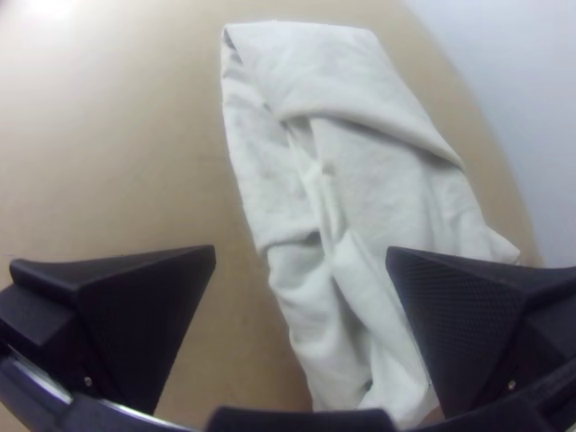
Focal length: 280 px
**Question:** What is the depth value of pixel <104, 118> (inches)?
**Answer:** 5.7 in, roughly.

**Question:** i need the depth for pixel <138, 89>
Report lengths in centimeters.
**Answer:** I'd say 15.5 cm.

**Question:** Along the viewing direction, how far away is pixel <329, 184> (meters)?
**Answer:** Approximately 0.127 m.

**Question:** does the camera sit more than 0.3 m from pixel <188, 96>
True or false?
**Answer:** false

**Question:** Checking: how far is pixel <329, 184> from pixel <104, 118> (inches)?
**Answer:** Roughly 5.9 in.

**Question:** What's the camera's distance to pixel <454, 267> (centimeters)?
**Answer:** Somewhere near 6.2 cm.

